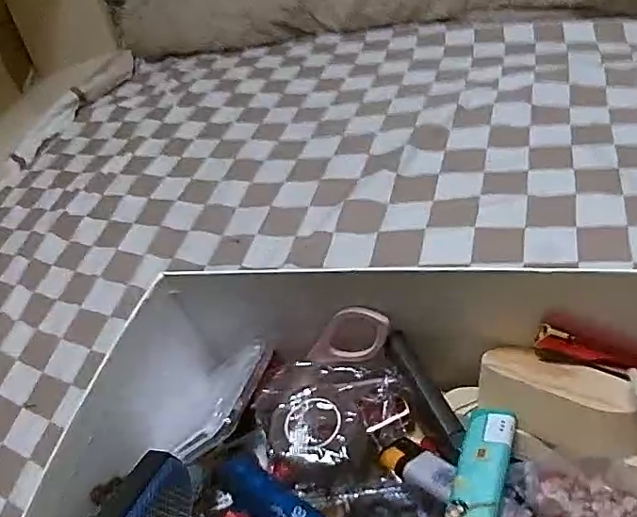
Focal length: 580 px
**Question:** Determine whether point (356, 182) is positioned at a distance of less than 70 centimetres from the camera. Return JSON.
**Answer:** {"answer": true}

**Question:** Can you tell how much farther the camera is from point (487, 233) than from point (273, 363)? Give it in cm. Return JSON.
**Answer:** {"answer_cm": 9.6}

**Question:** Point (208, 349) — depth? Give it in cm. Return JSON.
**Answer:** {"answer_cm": 36.1}

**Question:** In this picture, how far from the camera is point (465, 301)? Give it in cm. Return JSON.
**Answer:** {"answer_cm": 26.5}

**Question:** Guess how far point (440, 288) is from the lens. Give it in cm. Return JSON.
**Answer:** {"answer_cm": 26.6}

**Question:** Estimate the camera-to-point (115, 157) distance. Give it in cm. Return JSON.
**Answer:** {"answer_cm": 70.1}

